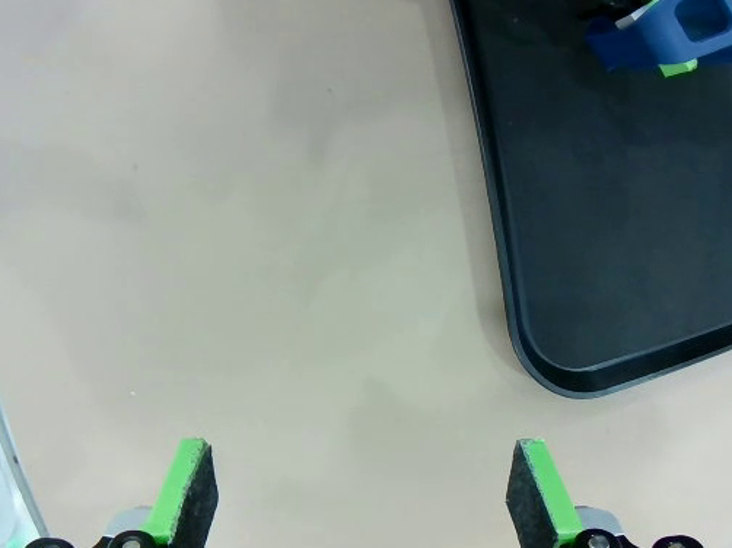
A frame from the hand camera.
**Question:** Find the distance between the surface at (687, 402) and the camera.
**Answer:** 0.333 m

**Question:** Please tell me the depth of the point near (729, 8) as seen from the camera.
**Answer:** 0.154 m

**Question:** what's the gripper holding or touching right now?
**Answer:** nothing, it's open and empty

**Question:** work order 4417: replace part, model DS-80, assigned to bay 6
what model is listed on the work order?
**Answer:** DS-80

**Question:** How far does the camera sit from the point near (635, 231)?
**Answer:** 0.309 m

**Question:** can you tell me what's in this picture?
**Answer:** a black tray with rounded corners sits on a pale beige surface, with a blue object at the top right and two green and black gripper fingers at the bottom.

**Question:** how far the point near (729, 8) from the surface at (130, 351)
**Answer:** 0.342 m

